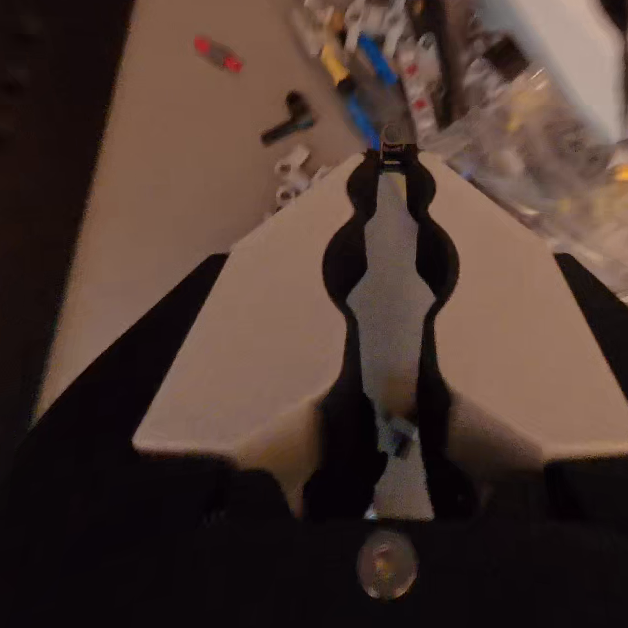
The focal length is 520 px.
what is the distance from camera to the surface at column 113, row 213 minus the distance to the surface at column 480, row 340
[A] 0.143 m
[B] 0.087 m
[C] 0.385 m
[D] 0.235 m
A
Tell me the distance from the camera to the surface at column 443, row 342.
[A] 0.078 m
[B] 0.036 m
A
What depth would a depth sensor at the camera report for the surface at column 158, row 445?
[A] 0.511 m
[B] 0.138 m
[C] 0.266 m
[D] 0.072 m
D
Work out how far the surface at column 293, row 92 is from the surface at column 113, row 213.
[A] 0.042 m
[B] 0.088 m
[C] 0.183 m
B
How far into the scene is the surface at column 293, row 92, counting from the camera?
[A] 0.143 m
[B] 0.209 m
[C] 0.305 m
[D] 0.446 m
B
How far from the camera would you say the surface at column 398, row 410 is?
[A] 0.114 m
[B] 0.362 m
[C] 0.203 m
C
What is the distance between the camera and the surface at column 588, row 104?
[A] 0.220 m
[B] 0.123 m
B
